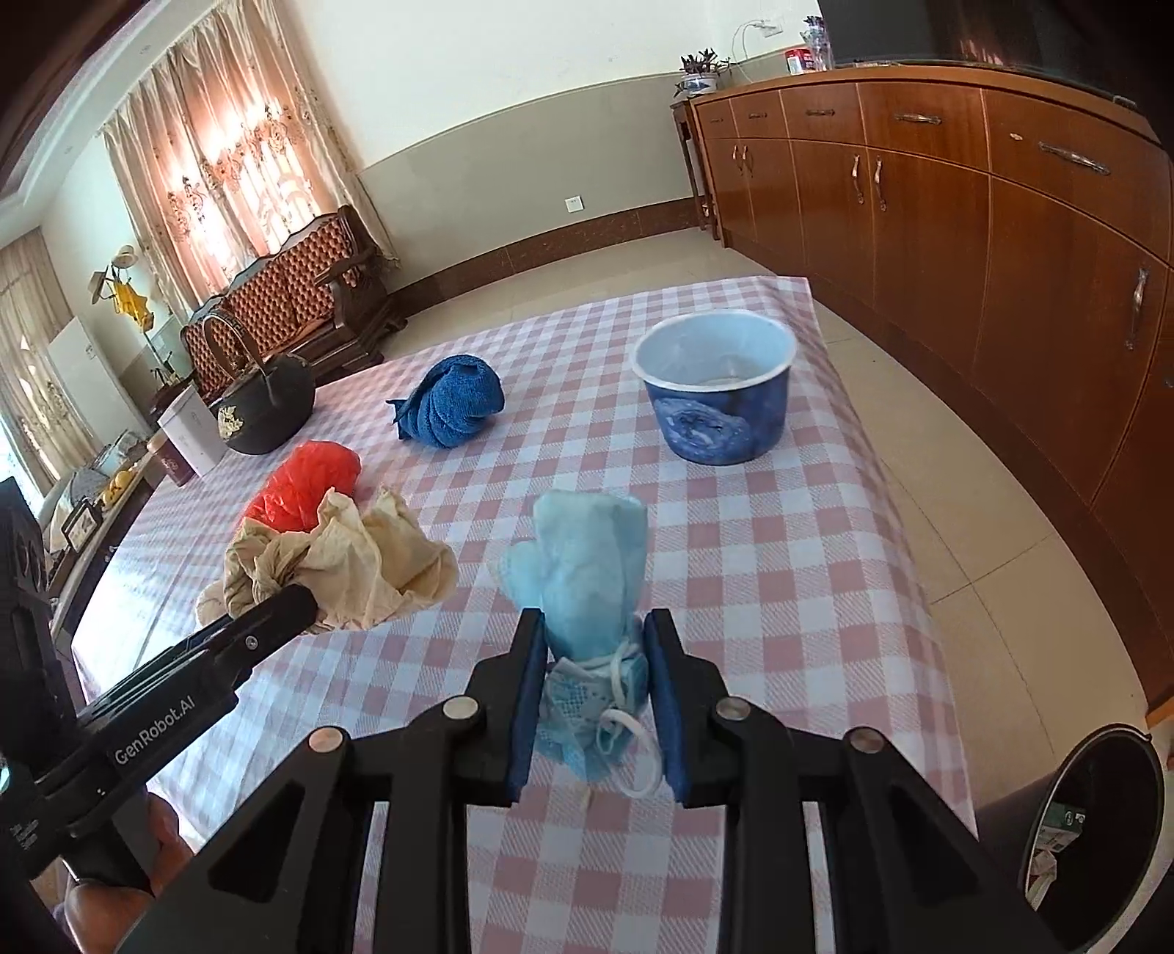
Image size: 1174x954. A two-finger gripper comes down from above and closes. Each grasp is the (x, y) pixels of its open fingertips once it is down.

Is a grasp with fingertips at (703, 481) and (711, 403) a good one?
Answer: Yes

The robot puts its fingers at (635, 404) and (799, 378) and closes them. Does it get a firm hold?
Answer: Yes

